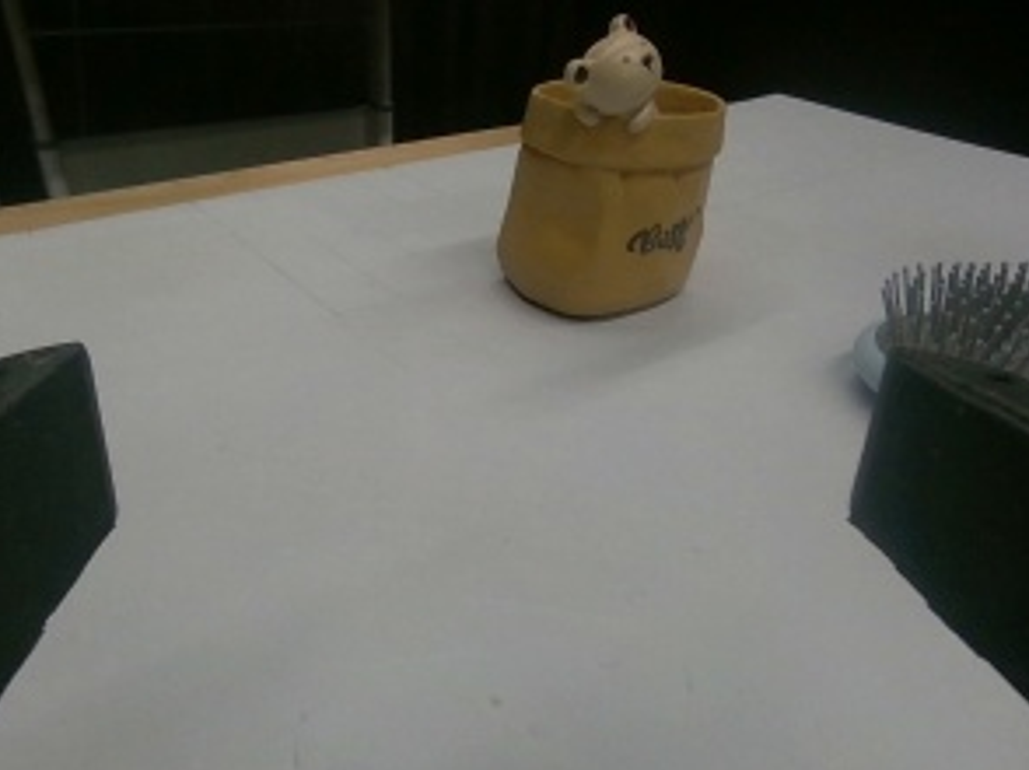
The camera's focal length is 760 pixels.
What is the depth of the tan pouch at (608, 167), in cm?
29.5
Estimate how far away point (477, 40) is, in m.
2.272
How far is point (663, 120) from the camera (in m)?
0.267
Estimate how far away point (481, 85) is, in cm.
236.3
